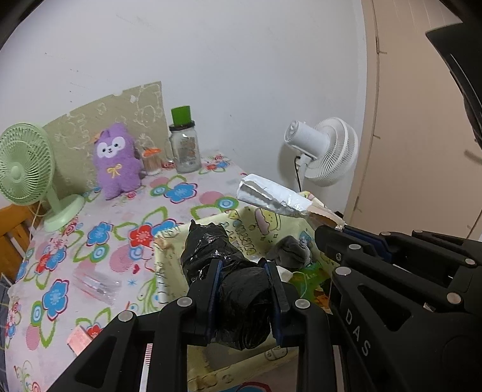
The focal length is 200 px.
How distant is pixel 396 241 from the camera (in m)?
0.088

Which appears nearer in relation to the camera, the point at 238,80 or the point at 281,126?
the point at 238,80

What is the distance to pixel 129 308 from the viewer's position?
8.09 inches

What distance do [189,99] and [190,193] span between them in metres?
0.342

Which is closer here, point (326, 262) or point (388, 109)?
point (326, 262)

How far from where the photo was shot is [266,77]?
0.643 meters

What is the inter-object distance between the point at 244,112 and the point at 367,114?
749 millimetres

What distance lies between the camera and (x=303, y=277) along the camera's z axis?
20.3 cm

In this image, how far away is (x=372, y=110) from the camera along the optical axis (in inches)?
33.10

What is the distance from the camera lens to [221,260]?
0.118 metres

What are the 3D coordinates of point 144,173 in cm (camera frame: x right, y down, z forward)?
(-29.3, -7.3, 54.3)

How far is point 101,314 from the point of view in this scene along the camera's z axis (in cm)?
19.0

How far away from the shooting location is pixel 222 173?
20.67 inches

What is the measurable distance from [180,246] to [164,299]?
0.262 ft

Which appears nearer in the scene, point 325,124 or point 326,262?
point 326,262

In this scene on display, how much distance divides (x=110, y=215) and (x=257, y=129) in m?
0.596

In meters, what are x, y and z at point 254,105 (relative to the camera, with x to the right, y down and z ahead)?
(0.053, -0.342, 0.684)

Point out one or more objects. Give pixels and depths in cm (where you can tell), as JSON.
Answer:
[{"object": "grey cloth", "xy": [289, 250], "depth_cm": 21.1}, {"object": "floral tablecloth", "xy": [79, 247], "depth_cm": 30.5}, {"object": "clear plastic packet", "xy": [96, 284]}, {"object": "purple plush toy", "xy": [116, 160], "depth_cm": 44.7}, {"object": "yellow cartoon-print fabric bin", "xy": [239, 222], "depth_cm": 21.8}, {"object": "green-capped bottle", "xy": [183, 141], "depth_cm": 49.6}]
